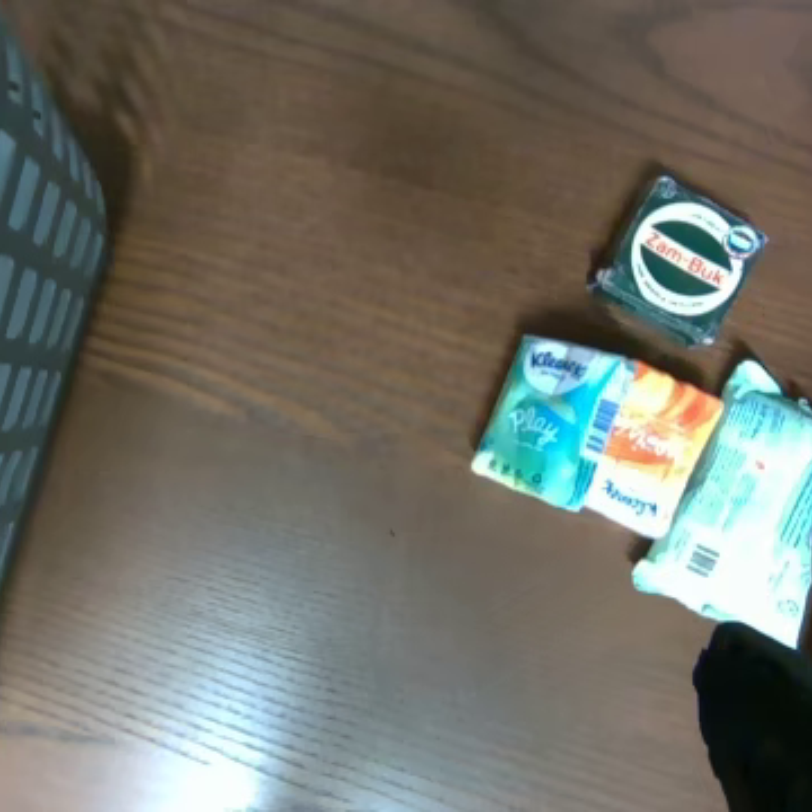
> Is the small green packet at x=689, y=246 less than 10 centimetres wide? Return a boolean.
true
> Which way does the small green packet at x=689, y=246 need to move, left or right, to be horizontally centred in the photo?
left
